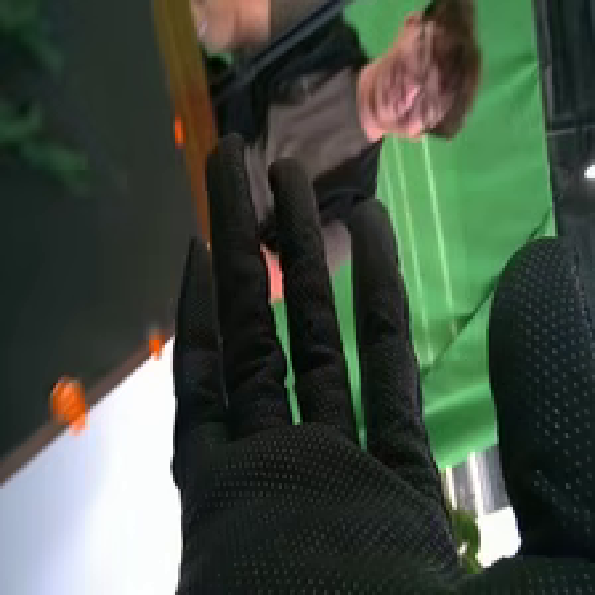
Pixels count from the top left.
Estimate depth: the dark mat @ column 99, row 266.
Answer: 21.9 cm.
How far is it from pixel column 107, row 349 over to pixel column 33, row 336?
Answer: 4.9 cm.
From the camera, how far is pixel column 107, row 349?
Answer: 21.4 cm.
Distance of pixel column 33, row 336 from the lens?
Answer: 16.8 cm.
